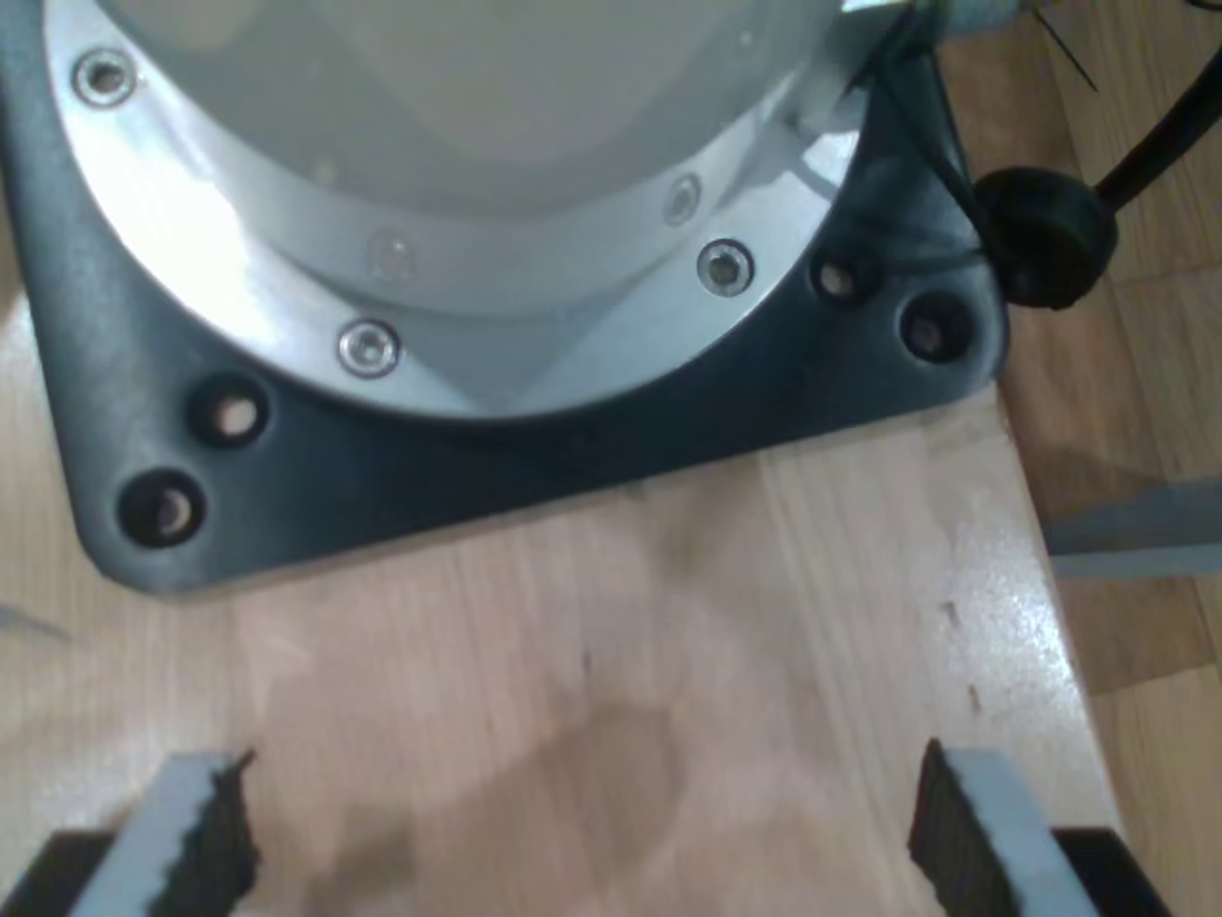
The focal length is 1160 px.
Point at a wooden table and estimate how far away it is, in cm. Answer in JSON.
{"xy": [631, 652], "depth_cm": 18.2}
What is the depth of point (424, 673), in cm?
17.8
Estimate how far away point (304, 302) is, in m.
0.146
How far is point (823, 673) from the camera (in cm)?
18.5
